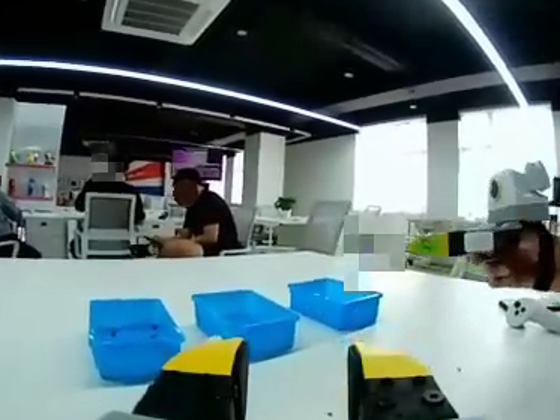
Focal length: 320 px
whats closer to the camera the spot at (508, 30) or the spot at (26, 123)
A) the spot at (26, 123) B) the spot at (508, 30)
B
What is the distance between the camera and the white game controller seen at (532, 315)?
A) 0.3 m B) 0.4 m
B
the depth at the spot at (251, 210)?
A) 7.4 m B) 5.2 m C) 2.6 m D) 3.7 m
C
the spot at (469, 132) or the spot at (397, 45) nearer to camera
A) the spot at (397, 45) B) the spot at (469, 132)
A
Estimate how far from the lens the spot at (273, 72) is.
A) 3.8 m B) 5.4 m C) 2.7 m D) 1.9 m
A
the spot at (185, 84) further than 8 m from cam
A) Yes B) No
B
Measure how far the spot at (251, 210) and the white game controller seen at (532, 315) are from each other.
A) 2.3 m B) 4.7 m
A
